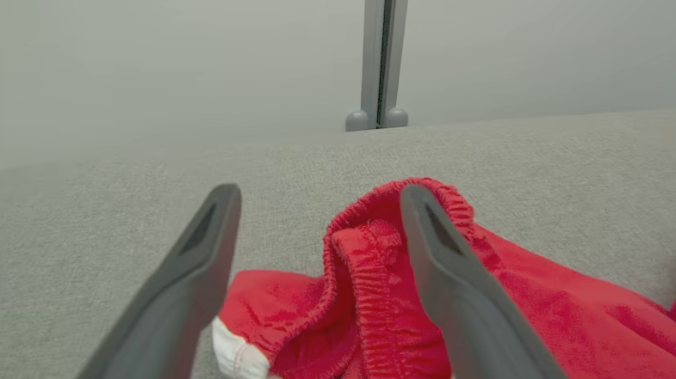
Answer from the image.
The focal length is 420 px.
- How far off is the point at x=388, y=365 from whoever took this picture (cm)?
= 15.9
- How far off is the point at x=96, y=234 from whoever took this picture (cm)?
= 29.7
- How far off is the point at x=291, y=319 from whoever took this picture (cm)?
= 18.2
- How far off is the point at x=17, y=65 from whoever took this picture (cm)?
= 60.7
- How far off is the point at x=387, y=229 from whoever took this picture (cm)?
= 18.8
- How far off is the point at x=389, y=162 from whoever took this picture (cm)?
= 36.5
